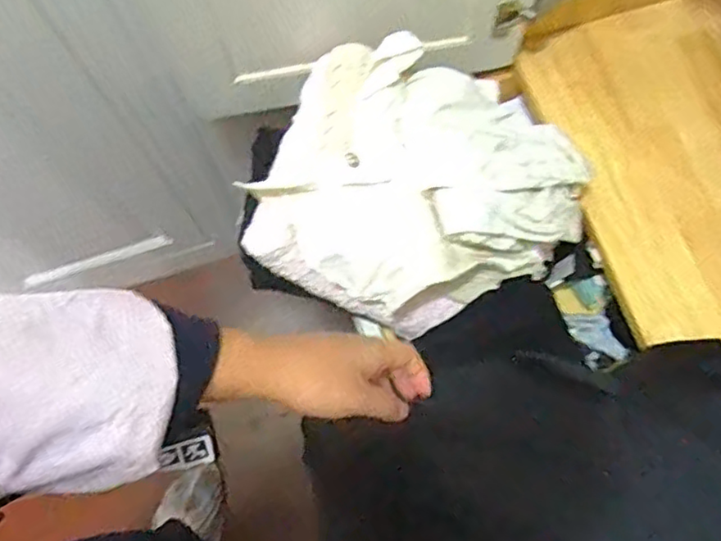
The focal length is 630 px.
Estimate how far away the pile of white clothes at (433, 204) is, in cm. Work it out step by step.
Endpoints: (315, 63), (581, 239)
True span ≈ 31.0 cm
Apparent span = √((581 − 315)² + (239 − 63)²) = 319 px
Distance = focal length × true span / apparent span = 630 × 31.0 / 319 = 61.2 cm
